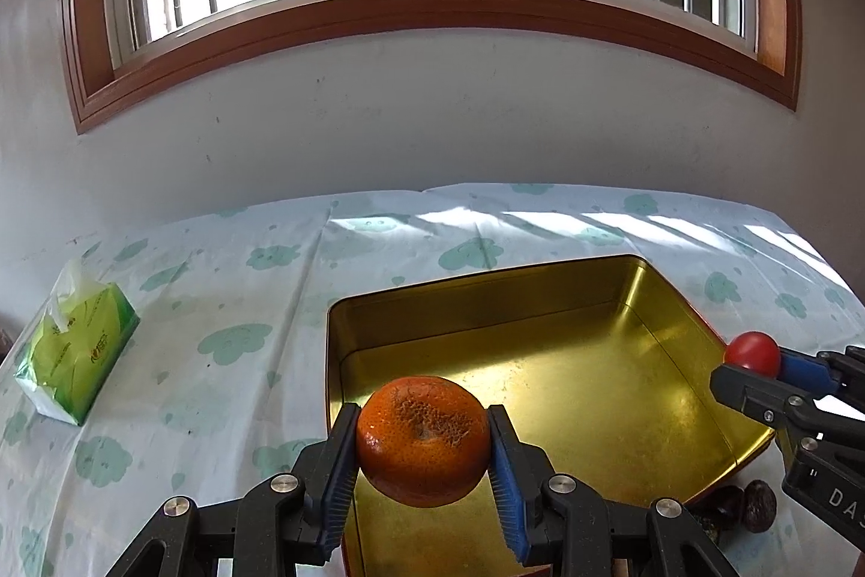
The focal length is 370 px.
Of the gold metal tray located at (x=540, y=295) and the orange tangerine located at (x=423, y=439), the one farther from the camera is the gold metal tray.
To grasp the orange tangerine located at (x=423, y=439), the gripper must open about 37 millimeters.
